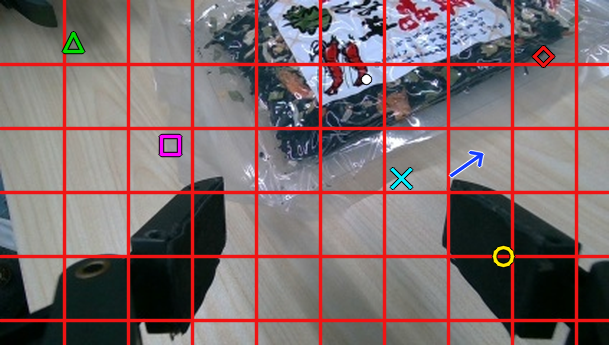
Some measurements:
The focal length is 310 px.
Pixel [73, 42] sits 25 cm from the camera.
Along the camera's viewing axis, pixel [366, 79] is 16 cm out.
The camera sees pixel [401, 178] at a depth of 14 cm.
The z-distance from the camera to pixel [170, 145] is 18 cm.
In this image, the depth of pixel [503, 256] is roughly 7 cm.
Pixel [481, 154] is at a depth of 15 cm.
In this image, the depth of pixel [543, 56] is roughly 17 cm.
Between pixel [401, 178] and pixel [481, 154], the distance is 4 cm.
